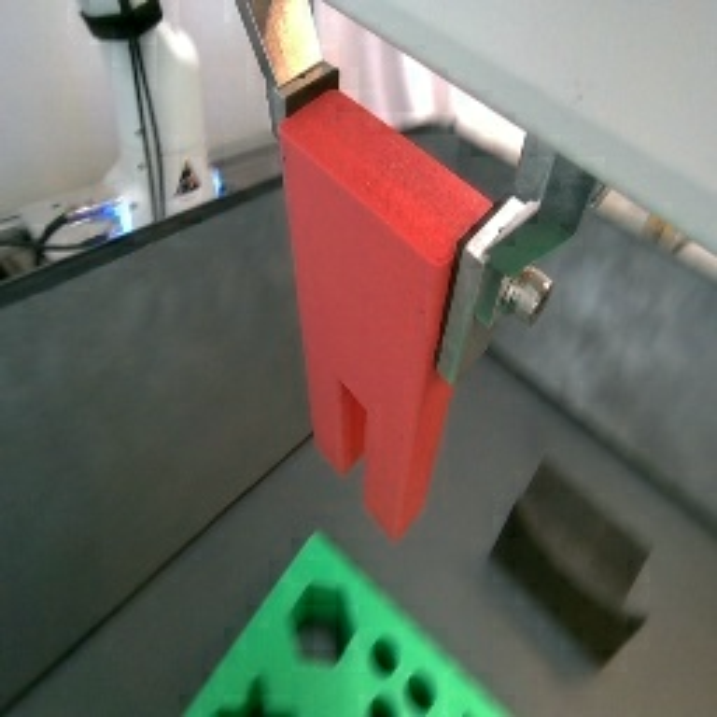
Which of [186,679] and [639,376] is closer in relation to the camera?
[186,679]

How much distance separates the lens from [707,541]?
0.500 metres

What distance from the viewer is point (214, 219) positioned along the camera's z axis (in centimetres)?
45.1

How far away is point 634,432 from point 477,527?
0.246m

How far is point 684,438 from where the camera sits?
53.0 cm

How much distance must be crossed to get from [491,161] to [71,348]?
0.605 m

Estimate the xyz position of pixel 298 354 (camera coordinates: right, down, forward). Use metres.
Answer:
(-0.059, -0.006, 0.503)

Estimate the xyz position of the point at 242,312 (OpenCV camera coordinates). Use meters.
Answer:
(-0.114, -0.039, 0.464)

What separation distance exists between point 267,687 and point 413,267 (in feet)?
0.948

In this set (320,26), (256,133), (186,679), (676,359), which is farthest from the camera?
(256,133)

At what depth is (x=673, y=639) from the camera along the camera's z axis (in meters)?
0.427

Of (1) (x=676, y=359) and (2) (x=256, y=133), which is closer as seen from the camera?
(1) (x=676, y=359)

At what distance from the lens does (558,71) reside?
0.064 metres

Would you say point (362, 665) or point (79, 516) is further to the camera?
point (79, 516)

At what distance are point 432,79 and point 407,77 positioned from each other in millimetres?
62

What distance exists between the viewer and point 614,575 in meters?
0.449

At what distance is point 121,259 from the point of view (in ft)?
1.292

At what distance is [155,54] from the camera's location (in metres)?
0.512

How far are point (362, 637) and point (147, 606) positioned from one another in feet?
0.633

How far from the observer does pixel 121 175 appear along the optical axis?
58.3 centimetres

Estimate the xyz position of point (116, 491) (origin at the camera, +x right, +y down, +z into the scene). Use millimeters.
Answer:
(-204, 85, 381)

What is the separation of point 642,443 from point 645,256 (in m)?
0.188

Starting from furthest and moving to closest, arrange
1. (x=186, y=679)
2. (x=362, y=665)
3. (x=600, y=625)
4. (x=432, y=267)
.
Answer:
(x=600, y=625)
(x=186, y=679)
(x=362, y=665)
(x=432, y=267)
